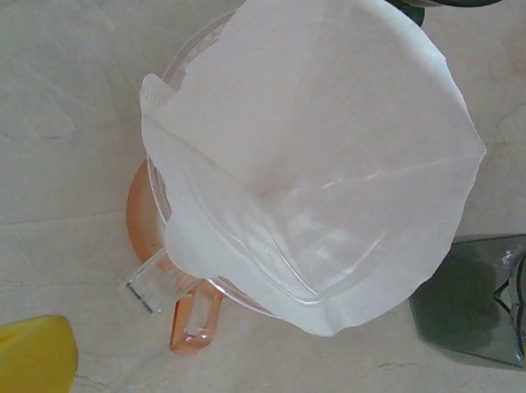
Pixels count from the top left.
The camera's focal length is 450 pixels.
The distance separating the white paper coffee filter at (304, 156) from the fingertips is 9 centimetres.
